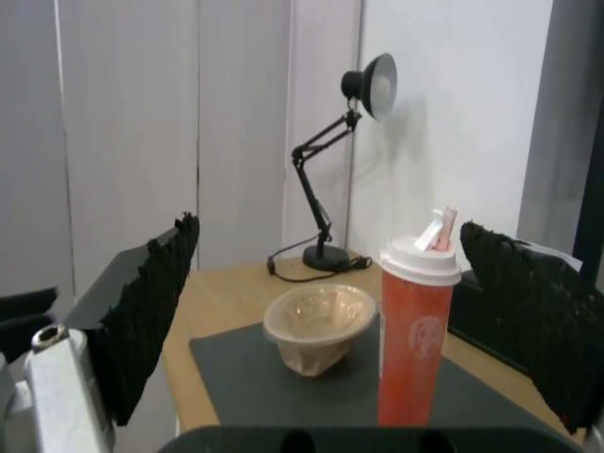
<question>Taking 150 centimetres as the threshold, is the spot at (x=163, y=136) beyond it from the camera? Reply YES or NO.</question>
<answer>NO</answer>
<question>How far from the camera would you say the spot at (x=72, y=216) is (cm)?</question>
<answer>About 98.7 centimetres</answer>
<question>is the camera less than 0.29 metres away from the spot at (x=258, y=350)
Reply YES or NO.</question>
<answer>NO</answer>
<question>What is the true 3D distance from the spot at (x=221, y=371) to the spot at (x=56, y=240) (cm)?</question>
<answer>About 84.1 centimetres</answer>
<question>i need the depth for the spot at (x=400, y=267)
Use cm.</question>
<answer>About 32.3 centimetres</answer>
